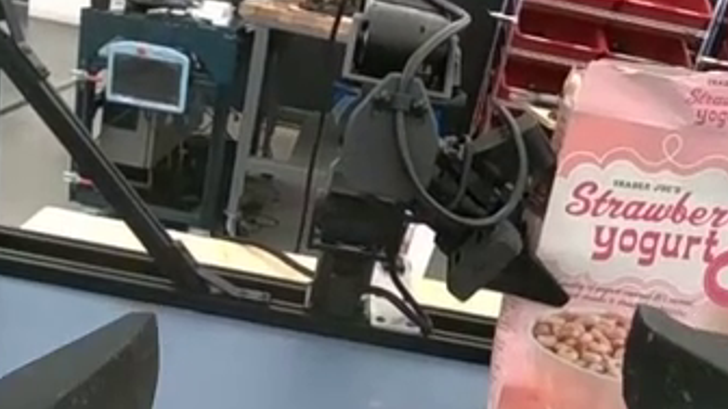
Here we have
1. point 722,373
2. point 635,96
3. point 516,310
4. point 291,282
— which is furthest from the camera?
point 291,282

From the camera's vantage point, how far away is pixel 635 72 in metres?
0.48

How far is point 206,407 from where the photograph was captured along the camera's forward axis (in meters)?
0.53

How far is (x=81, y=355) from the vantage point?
3.36 inches

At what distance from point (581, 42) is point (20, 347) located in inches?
175.40

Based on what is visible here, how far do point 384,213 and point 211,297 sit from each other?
0.19 m

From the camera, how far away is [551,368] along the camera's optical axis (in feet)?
1.80

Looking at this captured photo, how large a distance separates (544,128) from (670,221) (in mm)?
114

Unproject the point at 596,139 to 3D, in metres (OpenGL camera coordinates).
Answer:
(0.160, 0.044, -0.499)

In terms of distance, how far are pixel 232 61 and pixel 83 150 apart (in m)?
2.38

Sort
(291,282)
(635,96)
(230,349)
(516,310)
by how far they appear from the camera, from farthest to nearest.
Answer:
(291,282) > (230,349) > (516,310) > (635,96)

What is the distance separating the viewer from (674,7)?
171.79 inches

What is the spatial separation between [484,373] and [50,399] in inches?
25.20

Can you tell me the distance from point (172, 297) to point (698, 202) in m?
0.46

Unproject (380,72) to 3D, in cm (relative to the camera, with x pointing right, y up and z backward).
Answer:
(1.0, 9.3, -50.6)

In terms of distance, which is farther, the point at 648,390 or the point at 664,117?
the point at 664,117

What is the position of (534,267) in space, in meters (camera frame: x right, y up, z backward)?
(0.122, -0.046, -0.520)

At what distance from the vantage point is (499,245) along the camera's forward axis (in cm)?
48.4

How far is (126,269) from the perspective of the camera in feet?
2.28

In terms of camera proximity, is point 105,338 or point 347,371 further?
point 347,371

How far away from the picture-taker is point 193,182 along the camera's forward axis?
3.23 metres

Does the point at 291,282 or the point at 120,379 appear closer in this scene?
the point at 120,379

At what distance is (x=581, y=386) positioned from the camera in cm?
54.7
